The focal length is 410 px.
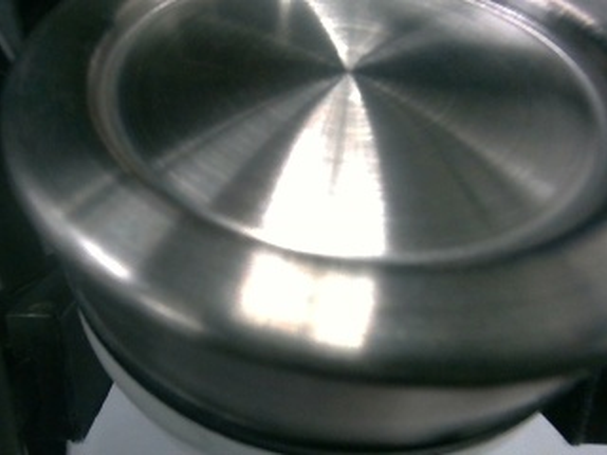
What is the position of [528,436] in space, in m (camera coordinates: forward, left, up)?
(0.166, -0.085, -0.080)

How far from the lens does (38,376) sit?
7.2 centimetres

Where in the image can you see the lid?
(357, 160)

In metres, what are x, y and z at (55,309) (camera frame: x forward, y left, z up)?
(0.071, 0.045, -0.015)

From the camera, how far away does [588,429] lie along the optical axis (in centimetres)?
8.6

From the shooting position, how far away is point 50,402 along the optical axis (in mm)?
74

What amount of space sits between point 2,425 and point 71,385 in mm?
22

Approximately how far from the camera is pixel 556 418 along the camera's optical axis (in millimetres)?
89

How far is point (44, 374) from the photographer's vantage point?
0.072m

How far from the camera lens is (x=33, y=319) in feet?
0.226

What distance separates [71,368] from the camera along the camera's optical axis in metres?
0.074

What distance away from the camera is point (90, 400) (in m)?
0.080
